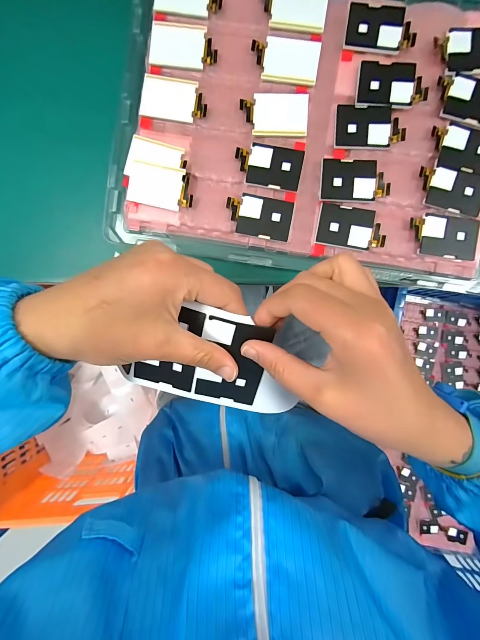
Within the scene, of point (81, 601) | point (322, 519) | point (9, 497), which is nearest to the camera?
point (81, 601)

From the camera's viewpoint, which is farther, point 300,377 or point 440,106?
point 440,106

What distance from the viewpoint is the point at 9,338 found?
0.495 ft

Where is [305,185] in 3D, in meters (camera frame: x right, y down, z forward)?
(0.058, -0.119, 0.266)

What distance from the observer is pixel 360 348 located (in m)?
0.156

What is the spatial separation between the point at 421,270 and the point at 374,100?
0.152 m

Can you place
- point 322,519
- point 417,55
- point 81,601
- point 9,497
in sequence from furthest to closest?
1. point 9,497
2. point 417,55
3. point 322,519
4. point 81,601

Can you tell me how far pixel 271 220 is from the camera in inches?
10.25

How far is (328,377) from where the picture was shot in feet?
0.567

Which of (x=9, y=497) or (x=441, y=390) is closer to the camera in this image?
(x=441, y=390)

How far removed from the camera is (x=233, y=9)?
25.5cm

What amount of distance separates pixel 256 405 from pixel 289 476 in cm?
15.7

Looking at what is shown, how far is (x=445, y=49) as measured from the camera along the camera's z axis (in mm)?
252

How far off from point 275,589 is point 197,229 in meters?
0.265

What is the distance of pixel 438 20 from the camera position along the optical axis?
252mm

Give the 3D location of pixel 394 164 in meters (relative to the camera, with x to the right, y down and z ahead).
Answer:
(0.134, -0.135, 0.260)

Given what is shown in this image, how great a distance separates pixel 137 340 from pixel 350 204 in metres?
0.213

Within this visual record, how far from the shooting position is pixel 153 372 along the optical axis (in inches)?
8.99

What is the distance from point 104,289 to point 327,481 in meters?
0.307

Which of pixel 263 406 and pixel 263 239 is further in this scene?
pixel 263 239

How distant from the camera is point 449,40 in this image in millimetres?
251

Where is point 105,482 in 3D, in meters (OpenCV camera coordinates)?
(-0.343, 0.414, 0.765)

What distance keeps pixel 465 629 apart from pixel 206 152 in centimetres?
39.7
